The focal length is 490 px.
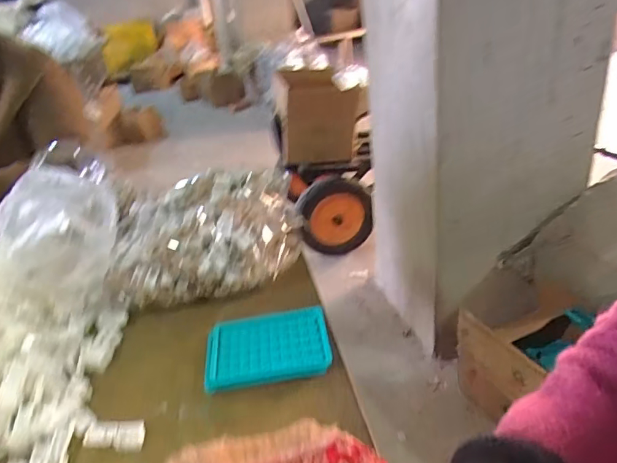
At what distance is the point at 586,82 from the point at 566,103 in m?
0.058

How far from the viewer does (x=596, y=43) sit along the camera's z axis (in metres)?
1.125

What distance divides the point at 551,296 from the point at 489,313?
204 millimetres

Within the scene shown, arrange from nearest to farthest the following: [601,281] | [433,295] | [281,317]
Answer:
1. [281,317]
2. [601,281]
3. [433,295]

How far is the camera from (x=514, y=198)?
4.372ft

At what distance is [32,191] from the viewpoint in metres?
0.644

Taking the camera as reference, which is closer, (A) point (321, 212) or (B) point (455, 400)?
(B) point (455, 400)

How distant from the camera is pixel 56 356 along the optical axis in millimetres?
544

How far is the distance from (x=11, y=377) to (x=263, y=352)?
0.886 feet

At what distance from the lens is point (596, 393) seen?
30.1cm

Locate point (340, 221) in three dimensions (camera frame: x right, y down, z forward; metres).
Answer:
(0.120, -0.036, 1.861)

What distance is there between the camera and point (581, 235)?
115.9 cm

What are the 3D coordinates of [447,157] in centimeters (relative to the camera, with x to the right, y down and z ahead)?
(35.0, -18.7, 125.4)

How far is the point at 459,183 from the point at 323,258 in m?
0.759

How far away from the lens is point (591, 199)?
1.201 meters

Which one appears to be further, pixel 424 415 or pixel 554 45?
pixel 424 415

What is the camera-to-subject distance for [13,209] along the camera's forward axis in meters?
0.616

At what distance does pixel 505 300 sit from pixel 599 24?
700 mm

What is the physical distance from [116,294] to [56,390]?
0.464 feet

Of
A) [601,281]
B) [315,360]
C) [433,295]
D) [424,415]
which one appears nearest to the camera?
[315,360]

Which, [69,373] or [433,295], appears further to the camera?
[433,295]

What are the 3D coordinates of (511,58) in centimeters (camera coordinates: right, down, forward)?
(44.6, -38.3, 110.2)

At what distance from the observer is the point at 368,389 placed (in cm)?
131.6
